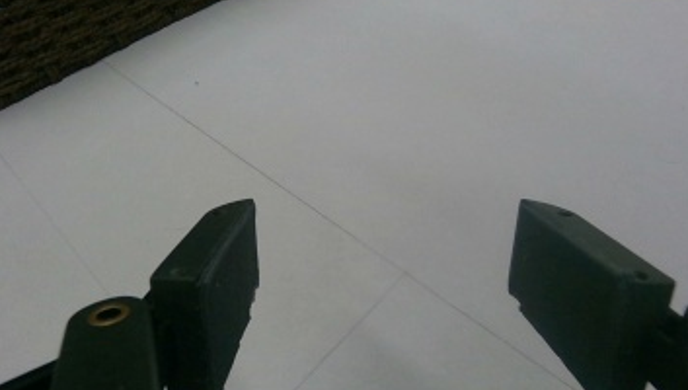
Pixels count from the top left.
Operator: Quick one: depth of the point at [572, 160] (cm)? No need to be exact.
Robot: 21
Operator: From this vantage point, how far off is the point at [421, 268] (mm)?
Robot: 178
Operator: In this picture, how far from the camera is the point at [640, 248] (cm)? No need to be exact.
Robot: 17
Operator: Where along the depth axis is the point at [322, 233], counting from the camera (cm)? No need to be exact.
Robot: 20
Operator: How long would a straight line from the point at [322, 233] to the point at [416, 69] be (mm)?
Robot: 136
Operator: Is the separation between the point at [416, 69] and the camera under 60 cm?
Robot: Yes.
